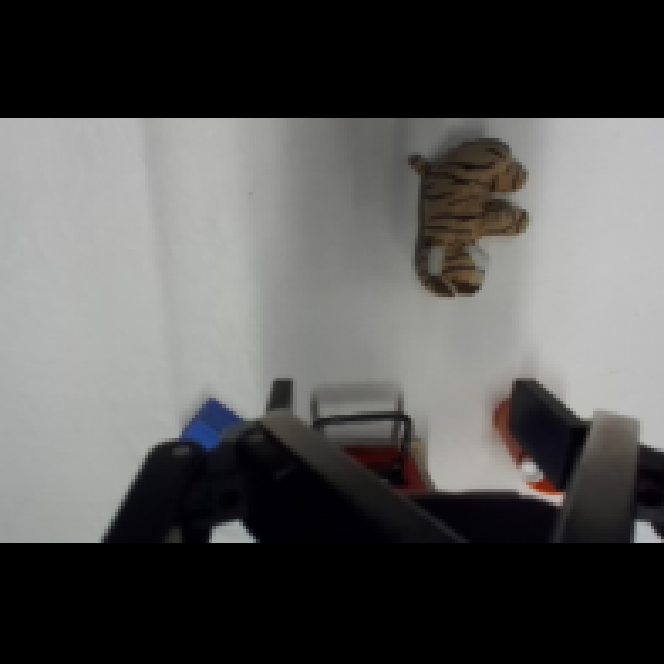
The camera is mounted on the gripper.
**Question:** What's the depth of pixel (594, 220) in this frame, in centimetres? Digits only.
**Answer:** 41.3

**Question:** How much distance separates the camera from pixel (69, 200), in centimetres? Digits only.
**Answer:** 39.6

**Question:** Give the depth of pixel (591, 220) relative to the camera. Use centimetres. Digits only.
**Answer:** 41.3

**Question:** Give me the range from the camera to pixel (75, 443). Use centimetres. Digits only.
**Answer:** 46.8

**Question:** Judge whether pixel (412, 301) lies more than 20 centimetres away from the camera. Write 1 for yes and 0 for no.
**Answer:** 1

